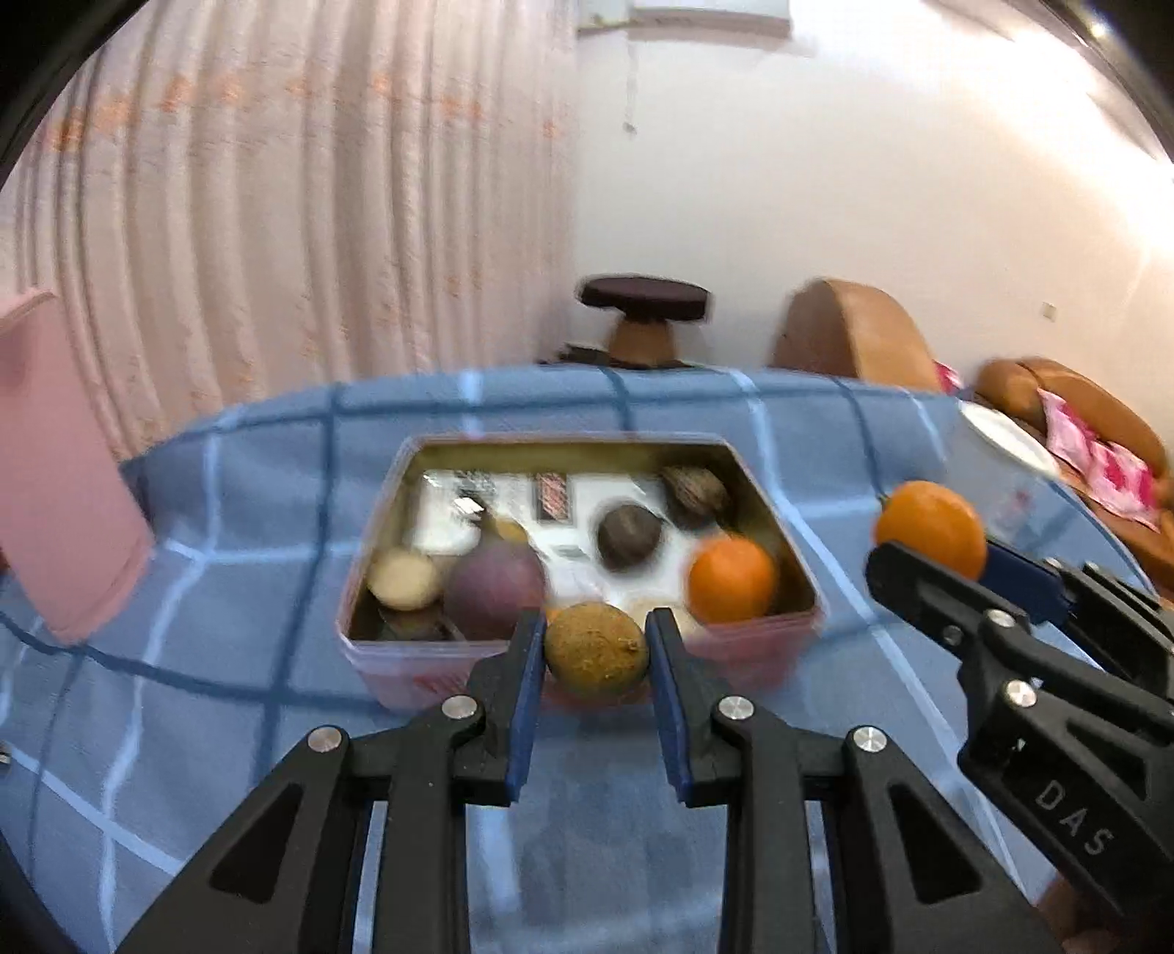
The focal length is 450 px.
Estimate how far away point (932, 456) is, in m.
0.341
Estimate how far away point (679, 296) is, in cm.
182.3
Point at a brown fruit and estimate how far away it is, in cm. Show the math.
Pixel: (596, 652)
Endpoints: (583, 602), (608, 700)
Size in the image = √((608 - 583)² + (700 - 602)²) = 101 px
Actual size ≈ 2.6 cm
Depth = focal length × actual size / size in the image = 450 × 2.6 / 101 = 11.6 cm
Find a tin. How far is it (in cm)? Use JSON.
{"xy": [382, 514], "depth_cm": 20.6}
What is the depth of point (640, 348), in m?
2.010
